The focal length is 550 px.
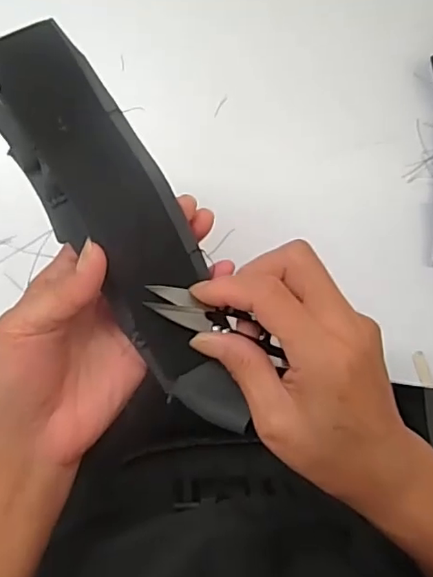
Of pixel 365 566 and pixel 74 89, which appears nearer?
pixel 74 89

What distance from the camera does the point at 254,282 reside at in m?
0.245

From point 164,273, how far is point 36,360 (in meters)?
0.069

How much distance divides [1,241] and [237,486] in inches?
9.45

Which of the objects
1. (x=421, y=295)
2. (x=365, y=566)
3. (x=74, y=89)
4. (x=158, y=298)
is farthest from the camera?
(x=421, y=295)

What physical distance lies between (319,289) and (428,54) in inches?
11.67

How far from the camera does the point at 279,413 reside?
248 mm

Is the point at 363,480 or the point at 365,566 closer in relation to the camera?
the point at 363,480

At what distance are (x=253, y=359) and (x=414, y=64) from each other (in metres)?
0.320

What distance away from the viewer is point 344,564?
300mm

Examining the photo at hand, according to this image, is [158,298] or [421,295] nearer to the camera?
[158,298]

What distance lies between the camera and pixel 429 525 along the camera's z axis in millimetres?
259

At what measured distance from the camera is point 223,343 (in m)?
0.265

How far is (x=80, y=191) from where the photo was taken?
241 mm

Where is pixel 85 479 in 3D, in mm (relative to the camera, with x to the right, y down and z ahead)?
(-94, 134, 417)

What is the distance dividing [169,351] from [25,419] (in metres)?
0.072

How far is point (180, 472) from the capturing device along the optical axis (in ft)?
1.317

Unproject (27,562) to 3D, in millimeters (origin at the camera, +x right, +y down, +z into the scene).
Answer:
(-88, 124, 275)

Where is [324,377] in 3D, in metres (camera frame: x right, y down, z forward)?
(0.043, 0.034, 0.231)

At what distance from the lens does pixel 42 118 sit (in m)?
0.231

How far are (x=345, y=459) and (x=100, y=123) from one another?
0.598ft

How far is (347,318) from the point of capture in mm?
247

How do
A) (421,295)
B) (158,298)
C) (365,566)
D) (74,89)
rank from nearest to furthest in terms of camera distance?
(74,89)
(158,298)
(365,566)
(421,295)
